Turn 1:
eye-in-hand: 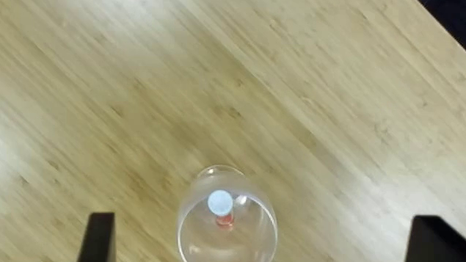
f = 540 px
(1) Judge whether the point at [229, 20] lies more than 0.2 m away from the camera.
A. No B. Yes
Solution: B
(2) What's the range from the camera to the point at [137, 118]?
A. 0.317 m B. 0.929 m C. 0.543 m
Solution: C
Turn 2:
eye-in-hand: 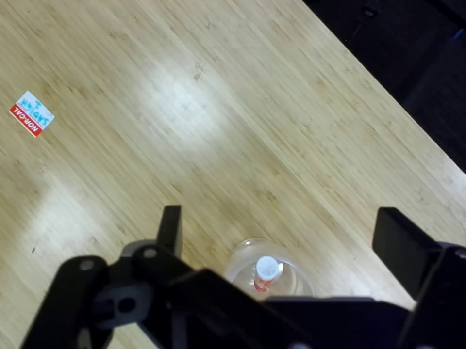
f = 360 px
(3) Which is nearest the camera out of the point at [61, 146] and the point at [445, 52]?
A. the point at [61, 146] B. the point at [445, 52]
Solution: A
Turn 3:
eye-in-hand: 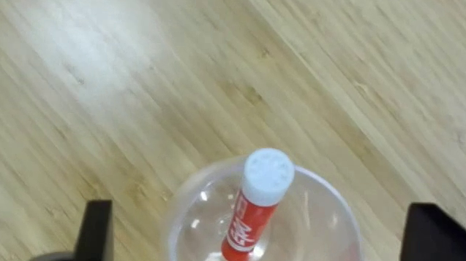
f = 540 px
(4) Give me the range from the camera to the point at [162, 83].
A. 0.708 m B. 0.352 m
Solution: B
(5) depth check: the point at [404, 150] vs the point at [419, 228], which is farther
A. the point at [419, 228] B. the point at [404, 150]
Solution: B
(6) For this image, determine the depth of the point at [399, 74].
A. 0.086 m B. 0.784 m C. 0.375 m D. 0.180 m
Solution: C
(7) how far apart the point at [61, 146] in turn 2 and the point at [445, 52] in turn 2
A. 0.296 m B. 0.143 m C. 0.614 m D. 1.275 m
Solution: D
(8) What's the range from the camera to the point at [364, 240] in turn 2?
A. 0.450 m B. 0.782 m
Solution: A
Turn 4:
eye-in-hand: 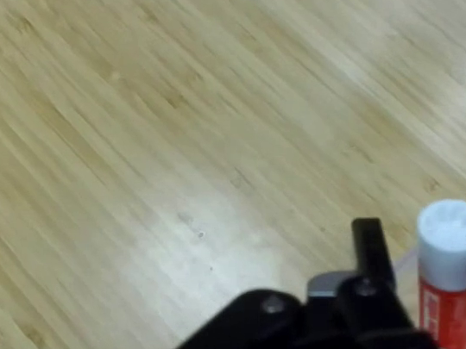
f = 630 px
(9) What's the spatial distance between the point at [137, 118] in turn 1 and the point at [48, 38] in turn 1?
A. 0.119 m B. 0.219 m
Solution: A
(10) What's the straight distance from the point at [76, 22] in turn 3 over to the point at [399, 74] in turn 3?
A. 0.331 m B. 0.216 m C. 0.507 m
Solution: B
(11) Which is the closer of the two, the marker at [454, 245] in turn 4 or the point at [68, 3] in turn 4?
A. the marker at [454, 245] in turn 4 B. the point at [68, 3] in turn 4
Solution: A
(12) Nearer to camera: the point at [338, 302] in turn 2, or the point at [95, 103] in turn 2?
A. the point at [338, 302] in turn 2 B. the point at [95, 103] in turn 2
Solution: A
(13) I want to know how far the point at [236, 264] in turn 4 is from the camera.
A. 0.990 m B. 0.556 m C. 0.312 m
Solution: C
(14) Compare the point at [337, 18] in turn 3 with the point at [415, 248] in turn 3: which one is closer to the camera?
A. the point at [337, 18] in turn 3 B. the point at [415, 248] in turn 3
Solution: B
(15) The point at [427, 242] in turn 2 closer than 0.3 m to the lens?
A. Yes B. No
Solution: A
